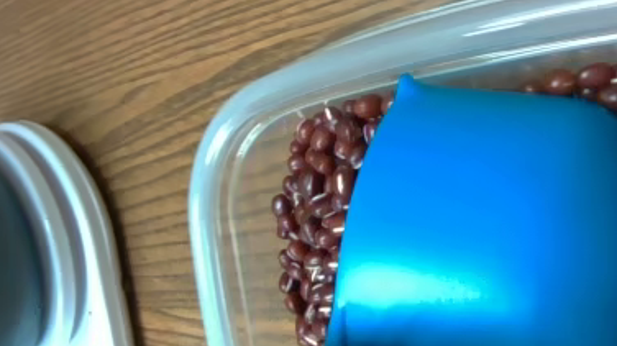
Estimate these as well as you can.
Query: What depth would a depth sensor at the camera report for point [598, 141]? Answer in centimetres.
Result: about 9.5cm
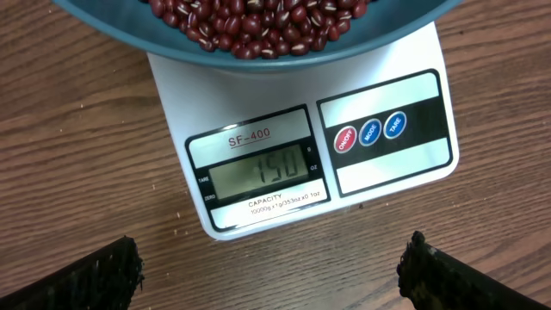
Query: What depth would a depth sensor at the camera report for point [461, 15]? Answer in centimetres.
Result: about 17.2cm
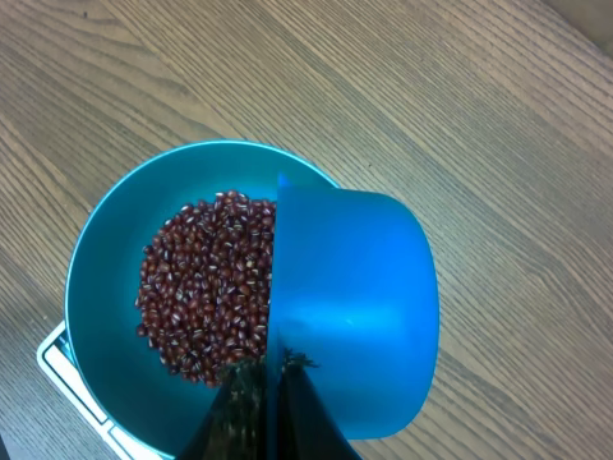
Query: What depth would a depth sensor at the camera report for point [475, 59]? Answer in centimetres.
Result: about 33.8cm
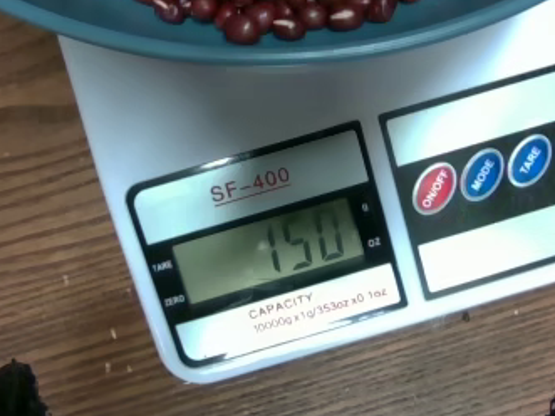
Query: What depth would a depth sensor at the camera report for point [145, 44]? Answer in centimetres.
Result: about 7.0cm
